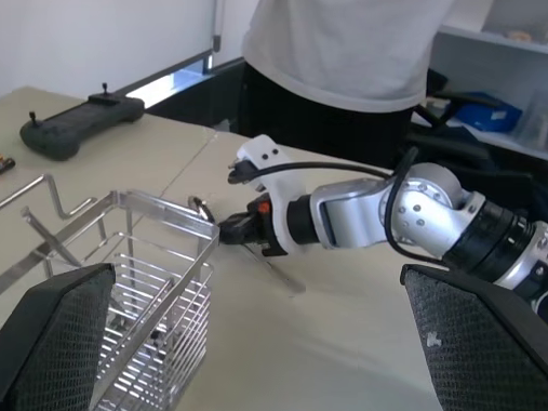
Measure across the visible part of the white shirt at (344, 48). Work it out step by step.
True size ≈ 35.8 cm
Edge pixels: (243, 48), (429, 48)
Size in the image = 429 - 243 = 186 px
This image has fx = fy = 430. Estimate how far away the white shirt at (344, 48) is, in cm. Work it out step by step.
Depth = focal length · true size / size in the image = 430 · 35.8 / 186 = 82.8 cm
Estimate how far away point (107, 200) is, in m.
0.283
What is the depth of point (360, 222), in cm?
33.8
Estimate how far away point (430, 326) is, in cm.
9.0
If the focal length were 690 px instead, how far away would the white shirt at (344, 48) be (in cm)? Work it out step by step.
Depth = focal length · true size / size in the image = 690 · 35.8 / 186 = 132.8 cm
